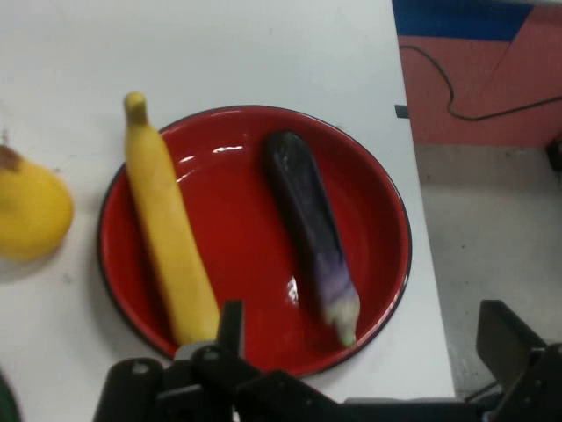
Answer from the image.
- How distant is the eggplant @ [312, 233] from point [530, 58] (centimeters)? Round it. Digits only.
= 86
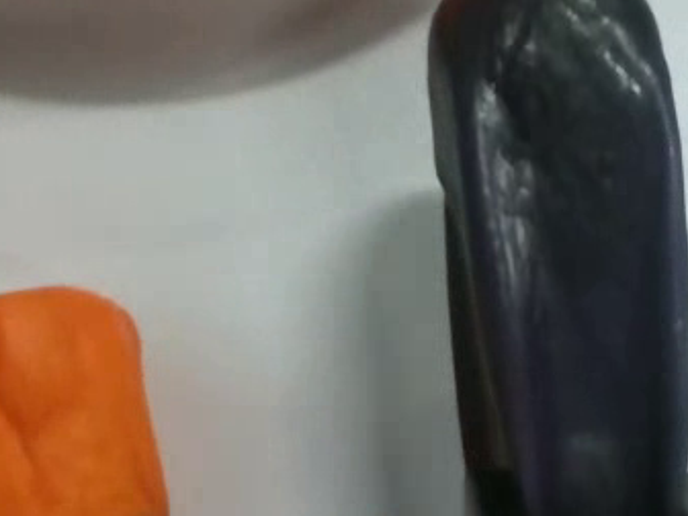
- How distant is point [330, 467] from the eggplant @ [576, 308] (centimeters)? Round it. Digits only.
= 10
